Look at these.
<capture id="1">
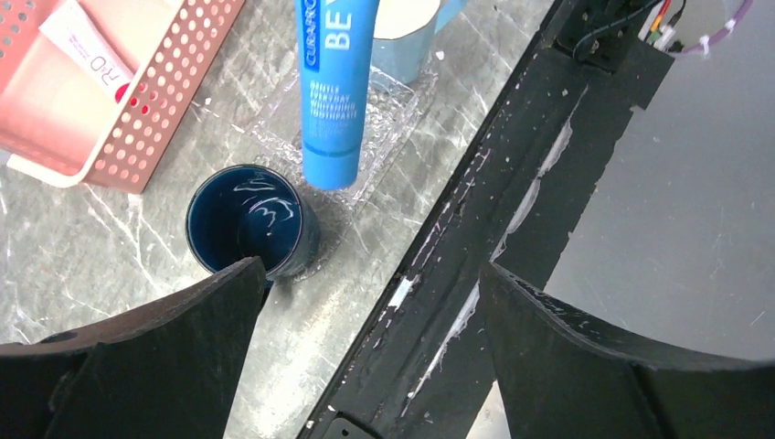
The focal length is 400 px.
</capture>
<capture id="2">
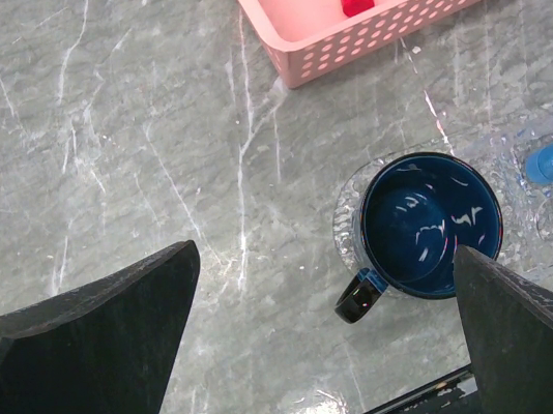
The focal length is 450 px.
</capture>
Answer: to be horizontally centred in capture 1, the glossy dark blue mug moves right.
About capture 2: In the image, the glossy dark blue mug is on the right.
